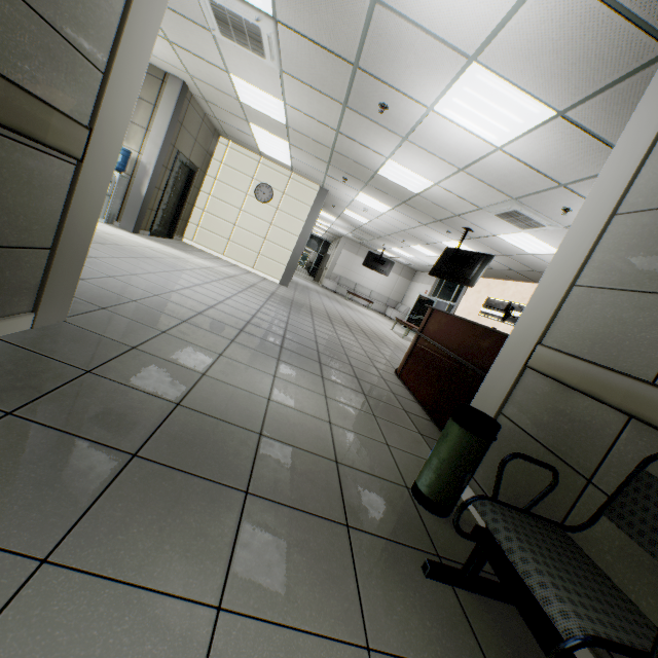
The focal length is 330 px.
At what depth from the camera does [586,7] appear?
85.1 inches

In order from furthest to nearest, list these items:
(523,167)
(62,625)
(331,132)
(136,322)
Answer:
(331,132) > (523,167) > (136,322) > (62,625)

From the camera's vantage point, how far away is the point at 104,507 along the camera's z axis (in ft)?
3.67

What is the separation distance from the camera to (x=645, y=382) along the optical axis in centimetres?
150

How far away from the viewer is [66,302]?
2.15 metres

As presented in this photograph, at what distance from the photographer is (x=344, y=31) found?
3.34 meters

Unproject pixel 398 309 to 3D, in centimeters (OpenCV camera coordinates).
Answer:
(417, -114, 1975)

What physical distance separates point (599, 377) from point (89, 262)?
470cm

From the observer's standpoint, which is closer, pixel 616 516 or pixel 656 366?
pixel 616 516

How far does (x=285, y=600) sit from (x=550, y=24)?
12.4ft

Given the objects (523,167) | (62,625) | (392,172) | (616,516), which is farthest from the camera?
(392,172)

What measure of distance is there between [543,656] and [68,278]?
3.09 m

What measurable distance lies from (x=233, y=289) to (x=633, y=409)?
5730 millimetres

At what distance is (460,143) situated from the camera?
4.39 metres

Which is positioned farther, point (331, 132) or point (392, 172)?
point (392, 172)

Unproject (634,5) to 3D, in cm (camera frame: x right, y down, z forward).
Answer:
(189, -200, 203)

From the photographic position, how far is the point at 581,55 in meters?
2.48

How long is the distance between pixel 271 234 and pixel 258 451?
947 centimetres

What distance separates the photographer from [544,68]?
8.97ft

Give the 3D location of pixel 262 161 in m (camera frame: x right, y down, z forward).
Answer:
(-2.01, -5.05, 9.95)

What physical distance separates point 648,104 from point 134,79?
3.23 metres

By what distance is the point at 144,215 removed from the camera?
7.36 meters

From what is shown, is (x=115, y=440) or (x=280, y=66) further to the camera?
(x=280, y=66)
